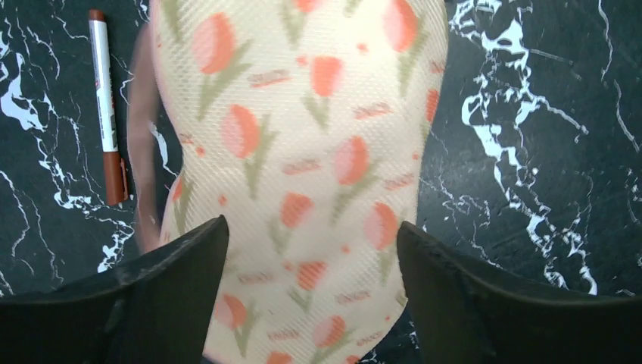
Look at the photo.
the spot at pixel (619, 252) depth value (m):
0.246
estimated depth of the spot at pixel (354, 244) (m):
0.206
depth reading for the spot at pixel (195, 260) (m):
0.107
the spot at pixel (300, 181) distance from viewpoint (m):
0.193
